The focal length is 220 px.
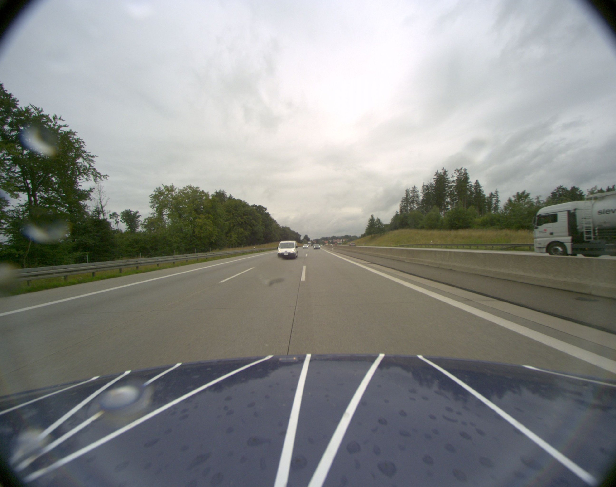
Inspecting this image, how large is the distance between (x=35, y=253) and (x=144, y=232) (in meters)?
19.7

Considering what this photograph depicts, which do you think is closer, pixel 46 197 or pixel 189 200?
pixel 46 197

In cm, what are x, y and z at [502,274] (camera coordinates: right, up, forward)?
(684, -101, 764)

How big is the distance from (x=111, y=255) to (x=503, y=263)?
5190 centimetres

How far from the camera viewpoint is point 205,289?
27.2 ft

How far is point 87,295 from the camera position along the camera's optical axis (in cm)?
801

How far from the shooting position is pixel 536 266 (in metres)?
6.59

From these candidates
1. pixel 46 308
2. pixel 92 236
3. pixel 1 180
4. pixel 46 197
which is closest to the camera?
pixel 46 308

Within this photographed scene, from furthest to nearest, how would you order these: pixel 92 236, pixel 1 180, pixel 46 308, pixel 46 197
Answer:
pixel 92 236 > pixel 46 197 > pixel 1 180 > pixel 46 308

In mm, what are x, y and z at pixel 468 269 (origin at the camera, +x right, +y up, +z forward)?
(6839, -1005, 9275)

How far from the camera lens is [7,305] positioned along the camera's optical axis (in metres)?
7.02

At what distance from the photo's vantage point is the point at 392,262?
625 inches

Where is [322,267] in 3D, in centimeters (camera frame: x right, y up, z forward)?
(87, -144, 1450)

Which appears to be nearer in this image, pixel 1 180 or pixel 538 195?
pixel 1 180

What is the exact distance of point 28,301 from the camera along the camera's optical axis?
24.6 feet

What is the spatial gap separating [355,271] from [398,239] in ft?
206

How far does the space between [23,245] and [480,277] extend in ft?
131

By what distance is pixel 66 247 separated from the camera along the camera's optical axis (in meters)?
29.4

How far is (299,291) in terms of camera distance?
763 cm

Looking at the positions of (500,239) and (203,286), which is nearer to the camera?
(203,286)

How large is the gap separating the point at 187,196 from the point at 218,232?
16661 mm

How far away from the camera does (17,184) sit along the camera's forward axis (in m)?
21.8

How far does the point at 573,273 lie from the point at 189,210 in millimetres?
60092
